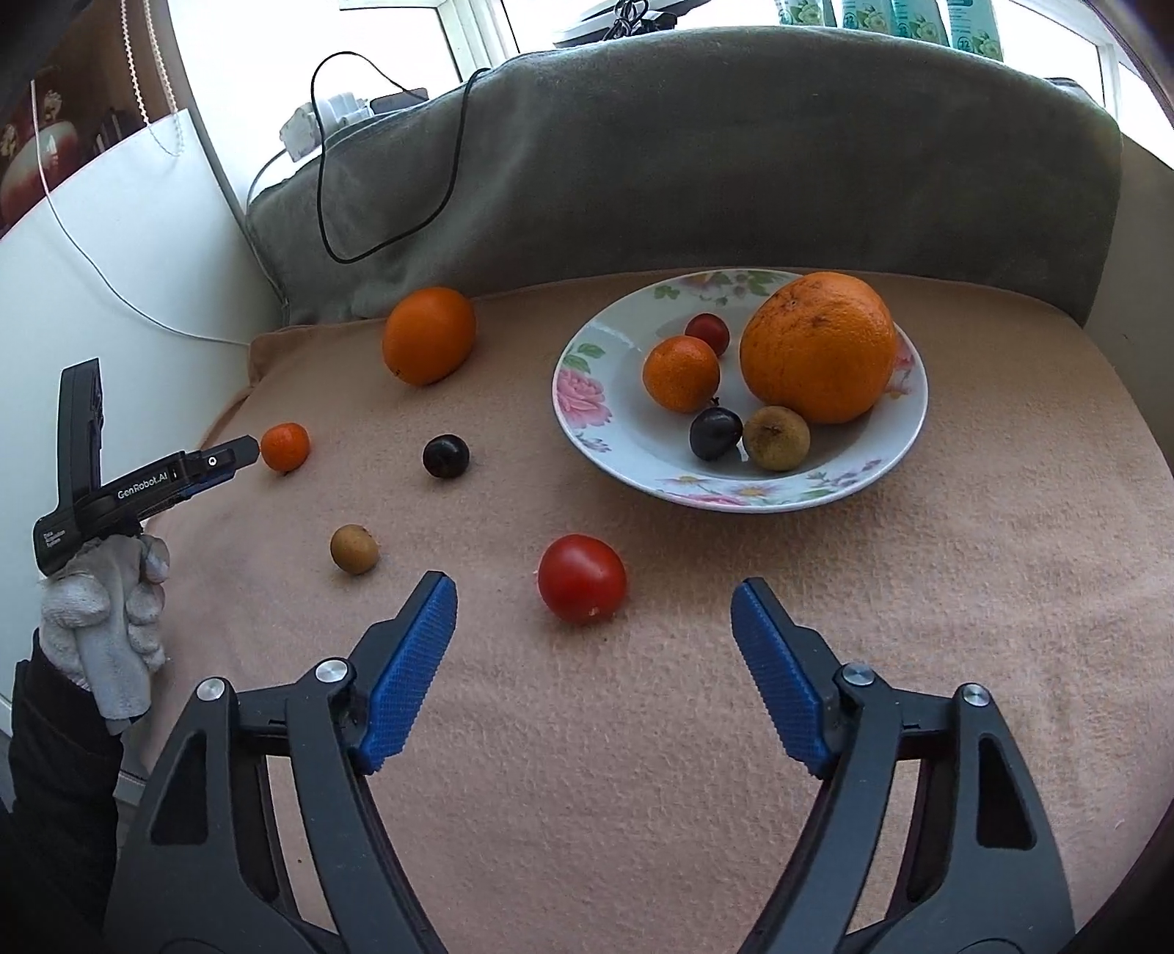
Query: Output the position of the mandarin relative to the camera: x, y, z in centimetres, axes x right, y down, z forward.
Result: [4.1, -4.1, 19.7]
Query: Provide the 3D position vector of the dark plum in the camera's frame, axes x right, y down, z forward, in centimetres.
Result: [-7.5, -0.4, 22.7]
